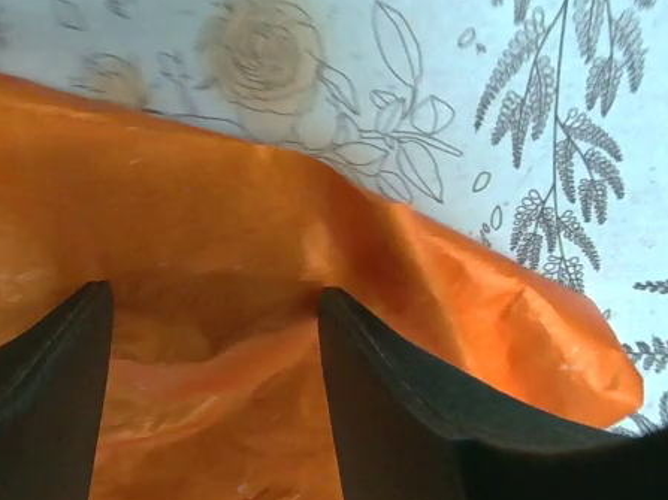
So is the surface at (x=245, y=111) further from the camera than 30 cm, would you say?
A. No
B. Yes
A.
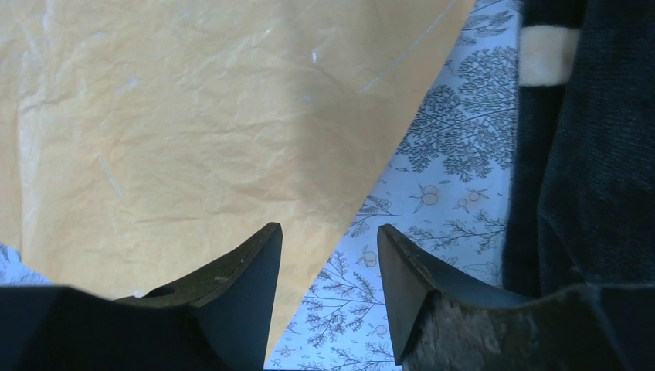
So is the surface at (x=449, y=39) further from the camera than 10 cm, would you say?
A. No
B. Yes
B.
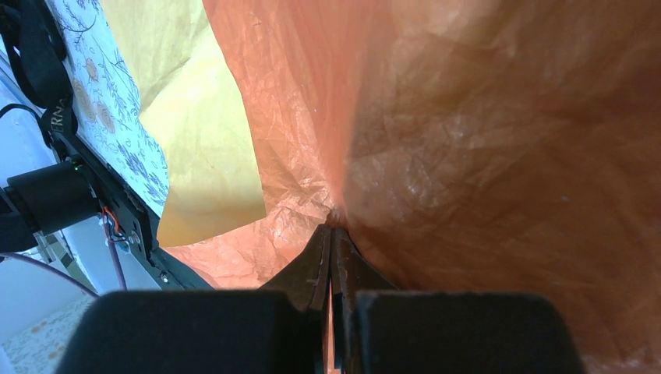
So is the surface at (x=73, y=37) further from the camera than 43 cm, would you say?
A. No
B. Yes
A.
